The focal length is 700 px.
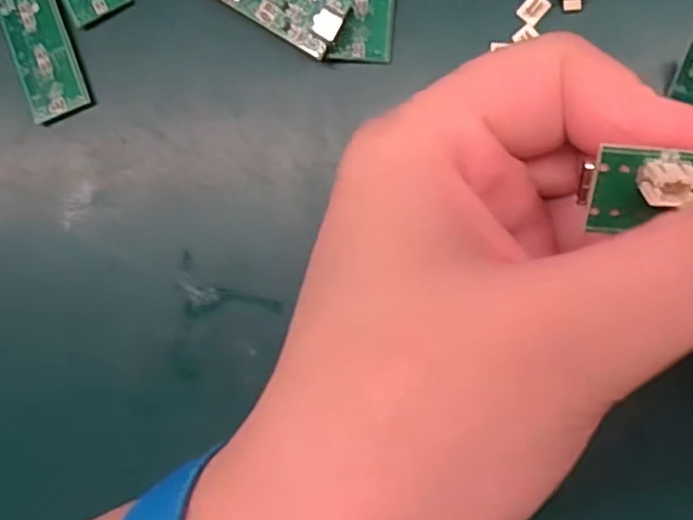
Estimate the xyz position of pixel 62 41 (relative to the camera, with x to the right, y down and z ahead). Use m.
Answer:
(-0.081, -0.063, 0.211)

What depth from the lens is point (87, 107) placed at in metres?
0.21

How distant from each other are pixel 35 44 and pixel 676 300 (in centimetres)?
18.8

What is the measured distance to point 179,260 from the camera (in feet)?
0.67

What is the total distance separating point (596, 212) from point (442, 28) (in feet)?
0.28

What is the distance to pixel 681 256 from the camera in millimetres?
103

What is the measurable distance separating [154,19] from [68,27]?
0.081 ft

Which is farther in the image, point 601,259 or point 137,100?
point 137,100

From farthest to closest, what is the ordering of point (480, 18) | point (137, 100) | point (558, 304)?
point (137, 100)
point (480, 18)
point (558, 304)

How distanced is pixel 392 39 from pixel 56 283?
119 millimetres

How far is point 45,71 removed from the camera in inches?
8.29

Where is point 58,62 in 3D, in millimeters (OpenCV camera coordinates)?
(-81, -57, 210)

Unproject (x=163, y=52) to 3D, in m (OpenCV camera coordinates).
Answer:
(-0.051, -0.059, 0.206)

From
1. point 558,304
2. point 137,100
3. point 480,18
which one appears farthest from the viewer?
point 137,100

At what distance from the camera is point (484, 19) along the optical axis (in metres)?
0.18

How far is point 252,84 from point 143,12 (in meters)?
0.04

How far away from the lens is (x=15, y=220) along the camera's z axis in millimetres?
215

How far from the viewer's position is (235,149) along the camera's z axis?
20.0 centimetres

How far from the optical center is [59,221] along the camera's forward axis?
0.692 feet

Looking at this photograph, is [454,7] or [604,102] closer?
[604,102]

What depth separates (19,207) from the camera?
21.4cm

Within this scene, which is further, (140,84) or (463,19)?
(140,84)

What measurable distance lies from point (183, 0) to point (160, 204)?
5.8 cm
